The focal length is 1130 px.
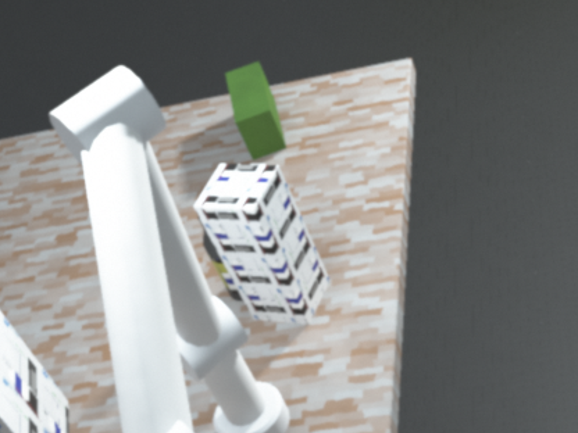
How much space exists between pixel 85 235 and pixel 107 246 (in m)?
0.835

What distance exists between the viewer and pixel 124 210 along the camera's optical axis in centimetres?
84.9

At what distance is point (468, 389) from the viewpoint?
227.0cm

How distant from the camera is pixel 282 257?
1315 mm

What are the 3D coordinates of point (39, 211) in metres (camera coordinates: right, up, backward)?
(-0.371, 0.007, -1.739)

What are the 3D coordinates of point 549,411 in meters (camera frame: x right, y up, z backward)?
(0.506, -0.380, -2.163)

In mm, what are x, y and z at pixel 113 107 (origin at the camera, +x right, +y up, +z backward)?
(-134, 83, -888)

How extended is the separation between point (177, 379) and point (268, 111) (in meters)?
0.858

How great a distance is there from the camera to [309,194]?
1558 millimetres

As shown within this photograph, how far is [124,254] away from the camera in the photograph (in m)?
0.831

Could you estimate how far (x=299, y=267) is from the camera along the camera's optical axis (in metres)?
1.350

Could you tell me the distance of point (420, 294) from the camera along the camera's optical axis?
8.228 ft

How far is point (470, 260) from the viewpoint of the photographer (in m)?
2.534

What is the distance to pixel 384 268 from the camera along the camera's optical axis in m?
1.404
